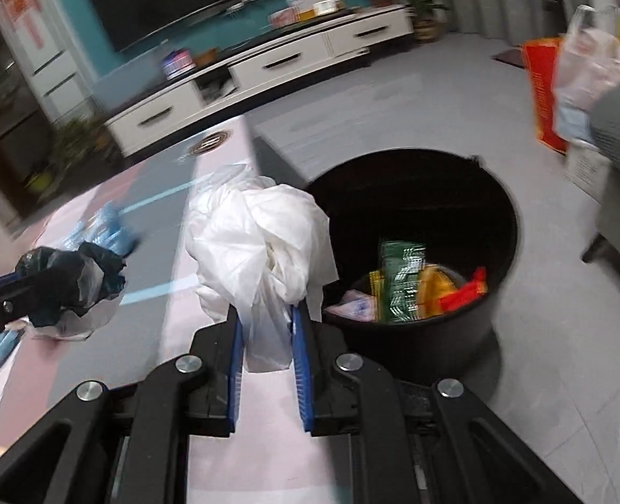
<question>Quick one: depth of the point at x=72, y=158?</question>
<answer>1758 millimetres</answer>
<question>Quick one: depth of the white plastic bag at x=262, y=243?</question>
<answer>119 millimetres</answer>
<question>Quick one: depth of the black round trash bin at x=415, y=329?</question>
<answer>210 millimetres</answer>
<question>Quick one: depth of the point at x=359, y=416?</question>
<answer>67 millimetres</answer>
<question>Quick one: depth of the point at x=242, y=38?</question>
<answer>1804 millimetres</answer>
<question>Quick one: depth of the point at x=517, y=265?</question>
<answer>669 millimetres</answer>
